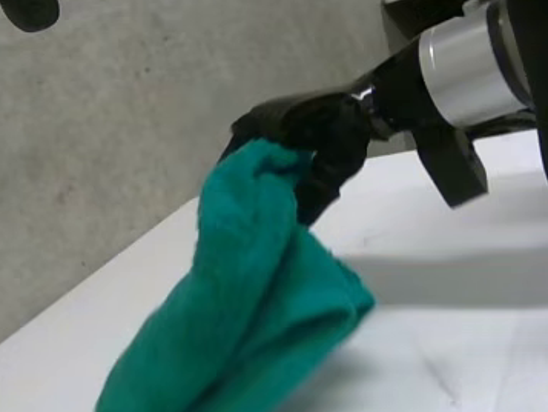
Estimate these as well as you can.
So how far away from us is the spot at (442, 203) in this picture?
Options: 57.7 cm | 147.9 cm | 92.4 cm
57.7 cm
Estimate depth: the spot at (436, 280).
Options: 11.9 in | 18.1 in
18.1 in
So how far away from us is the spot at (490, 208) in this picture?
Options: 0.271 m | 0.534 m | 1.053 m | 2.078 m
0.534 m
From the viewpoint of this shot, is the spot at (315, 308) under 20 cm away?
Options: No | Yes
No
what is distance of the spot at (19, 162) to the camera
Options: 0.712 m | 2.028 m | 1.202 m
0.712 m
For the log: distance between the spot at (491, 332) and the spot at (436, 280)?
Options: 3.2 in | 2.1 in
3.2 in
